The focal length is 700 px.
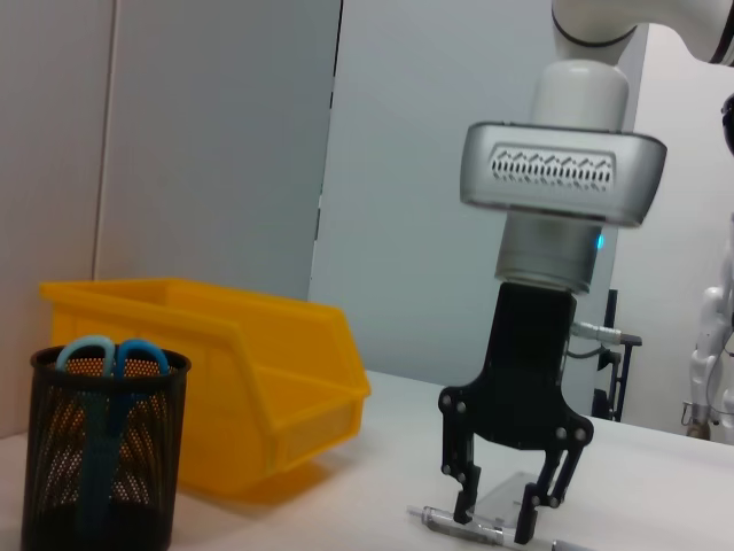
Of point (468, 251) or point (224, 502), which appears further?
point (468, 251)

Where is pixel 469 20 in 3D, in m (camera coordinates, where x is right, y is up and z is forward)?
(0.146, 0.341, 0.929)

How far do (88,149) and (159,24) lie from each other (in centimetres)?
14.1

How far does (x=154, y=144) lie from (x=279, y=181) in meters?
0.23

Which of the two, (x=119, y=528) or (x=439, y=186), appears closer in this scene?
(x=119, y=528)

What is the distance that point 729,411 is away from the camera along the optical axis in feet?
5.62

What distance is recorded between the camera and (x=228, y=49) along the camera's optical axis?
0.73 m

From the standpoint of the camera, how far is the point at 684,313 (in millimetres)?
2484

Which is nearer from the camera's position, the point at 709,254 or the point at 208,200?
the point at 208,200

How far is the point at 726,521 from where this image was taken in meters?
0.53

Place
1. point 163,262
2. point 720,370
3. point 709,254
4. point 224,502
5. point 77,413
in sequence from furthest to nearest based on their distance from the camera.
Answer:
point 709,254 > point 720,370 > point 163,262 > point 224,502 > point 77,413

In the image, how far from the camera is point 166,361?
1.375ft

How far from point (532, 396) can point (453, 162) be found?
1.860 ft

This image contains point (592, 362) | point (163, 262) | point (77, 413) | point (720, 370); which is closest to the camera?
point (77, 413)

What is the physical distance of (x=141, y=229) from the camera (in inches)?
25.38

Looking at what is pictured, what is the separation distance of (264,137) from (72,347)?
496 mm

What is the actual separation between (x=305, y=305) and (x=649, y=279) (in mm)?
2264

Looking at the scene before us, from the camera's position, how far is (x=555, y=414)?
1.374 feet

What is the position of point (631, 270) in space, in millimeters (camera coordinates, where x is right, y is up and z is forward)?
(1006, 28, 2597)

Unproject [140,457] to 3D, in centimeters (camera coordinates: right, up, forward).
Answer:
(-11.4, -9.4, 36.7)

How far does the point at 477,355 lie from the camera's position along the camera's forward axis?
951mm

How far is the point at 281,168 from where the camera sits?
0.86 metres

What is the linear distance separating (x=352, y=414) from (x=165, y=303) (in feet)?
0.69
